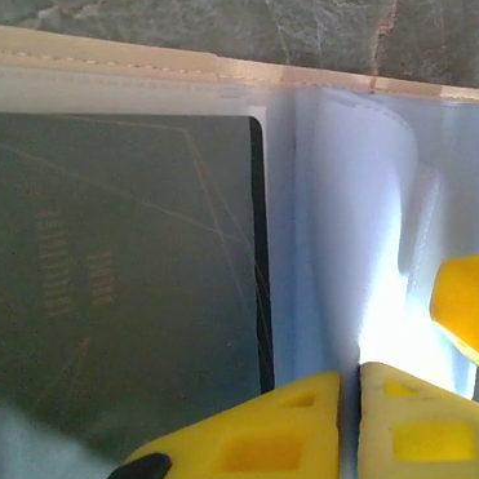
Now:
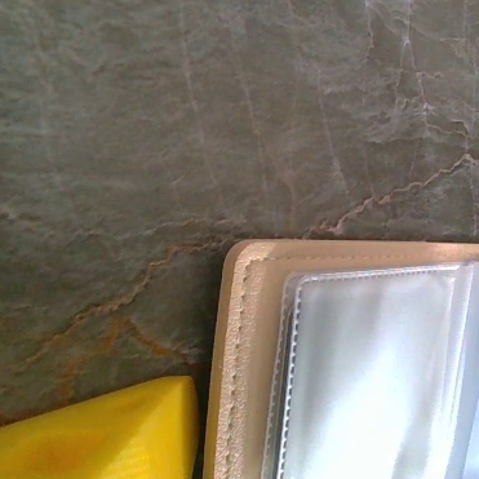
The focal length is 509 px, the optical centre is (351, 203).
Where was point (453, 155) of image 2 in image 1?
out of view
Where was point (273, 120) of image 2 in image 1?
out of view
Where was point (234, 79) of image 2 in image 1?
out of view
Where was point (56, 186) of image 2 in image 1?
out of view
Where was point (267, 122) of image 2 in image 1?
out of view
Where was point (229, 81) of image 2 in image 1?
out of view
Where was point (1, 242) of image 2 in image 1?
out of view
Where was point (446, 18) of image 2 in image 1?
out of view
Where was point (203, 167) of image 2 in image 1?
out of view
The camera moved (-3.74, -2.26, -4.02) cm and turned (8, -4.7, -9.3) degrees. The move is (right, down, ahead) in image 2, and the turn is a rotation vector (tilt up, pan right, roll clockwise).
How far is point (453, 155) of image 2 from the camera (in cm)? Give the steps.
In image 1: out of view, so can't triangulate
Depth ≈ 13.9 cm
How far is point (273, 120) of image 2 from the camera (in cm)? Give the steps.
In image 1: out of view, so can't triangulate
Depth ≈ 9.9 cm
